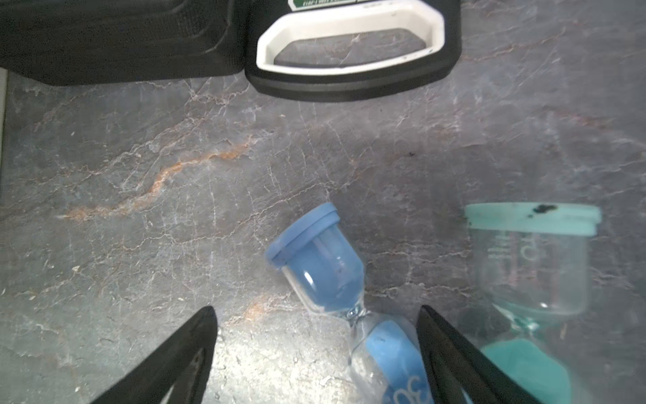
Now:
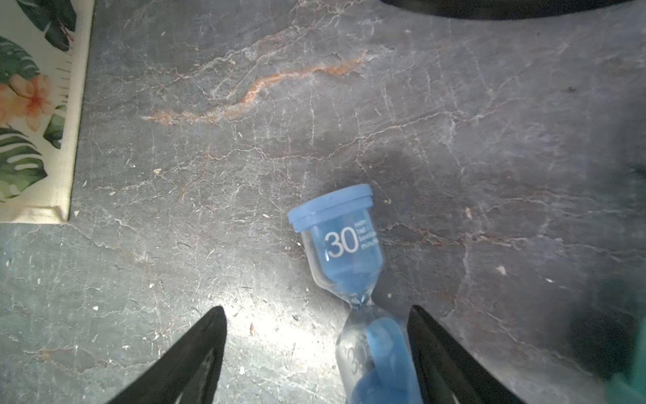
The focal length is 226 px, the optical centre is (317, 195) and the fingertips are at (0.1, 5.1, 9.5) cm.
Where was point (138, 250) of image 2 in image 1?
[61, 354]
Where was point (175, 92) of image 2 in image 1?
[87, 188]
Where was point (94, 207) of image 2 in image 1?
[14, 315]
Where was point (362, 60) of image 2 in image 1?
[248, 144]
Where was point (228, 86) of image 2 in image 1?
[136, 178]
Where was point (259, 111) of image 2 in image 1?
[166, 199]
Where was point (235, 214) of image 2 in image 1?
[152, 301]
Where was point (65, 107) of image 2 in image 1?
out of view
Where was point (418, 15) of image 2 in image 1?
[288, 101]
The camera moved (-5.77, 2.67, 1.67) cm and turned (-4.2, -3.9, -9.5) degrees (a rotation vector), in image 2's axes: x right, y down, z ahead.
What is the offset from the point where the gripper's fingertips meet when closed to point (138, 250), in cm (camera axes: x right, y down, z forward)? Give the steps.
Match in image 1: (61, 354)
Lens distortion: small
With the camera's turn undone = (61, 354) rotated by (4.2, 3.9, 9.5) degrees = (84, 283)
Shift in x = 84 - 138 = -54 px
Pixels from centre = 84 - 317 = -233 px
Depth = (focal length · move right - pixels from centre · move ahead) / shift = (226 · (-5.77) - (-233) · 1.67) / (-54) = (-1304.02 - (-389.11)) / (-54) = -914.91 / (-54) = 16.9 cm
Right of the camera ≈ -13.4 cm
Down from the camera ≈ 3.9 cm
Offset = (right, down, depth) - fingertips = (-13.4, 3.9, 16.9) - (0.1, 5.1, 9.5) = (-13.5, -1.2, 7.4) cm
Between the fingers? no
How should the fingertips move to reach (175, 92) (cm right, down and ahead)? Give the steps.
Match in image 1: (87, 188)
Lens distortion: small
With the camera's turn undone = (87, 188) rotated by (4.2, 3.9, 9.5) degrees = (119, 138)
Shift in x = 119 - 175 = -56 px
Pixels from centre = 119 - 317 = -198 px
Depth = (focal length · move right - pixels from centre · move ahead) / shift = (226 · (-5.77) - (-198) · 1.67) / (-56) = (-1304.02 - (-330.66)) / (-56) = -973.36 / (-56) = 17.4 cm
Right of the camera ≈ -11.0 cm
Down from the camera ≈ -7.4 cm
Offset = (right, down, depth) - fingertips = (-11.0, -7.4, 17.4) - (0.1, 5.1, 9.5) = (-11.1, -12.5, 7.9) cm
Between the fingers? no
